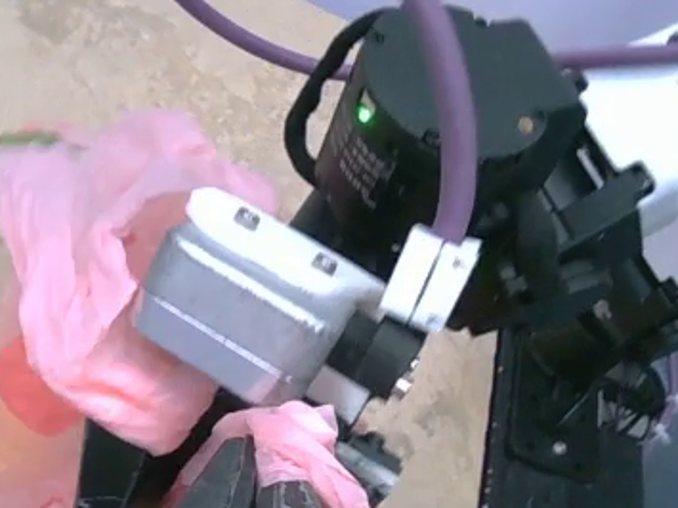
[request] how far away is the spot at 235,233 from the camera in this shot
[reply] Depth: 17 cm.
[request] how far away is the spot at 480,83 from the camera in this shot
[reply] Depth: 23 cm.
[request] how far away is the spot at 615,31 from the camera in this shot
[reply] Depth: 76 cm.
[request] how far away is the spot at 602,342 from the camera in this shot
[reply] Depth: 55 cm.
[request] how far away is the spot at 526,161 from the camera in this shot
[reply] Depth: 24 cm.
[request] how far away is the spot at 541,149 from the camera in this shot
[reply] Depth: 24 cm.
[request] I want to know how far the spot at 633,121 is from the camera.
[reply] Depth: 31 cm.
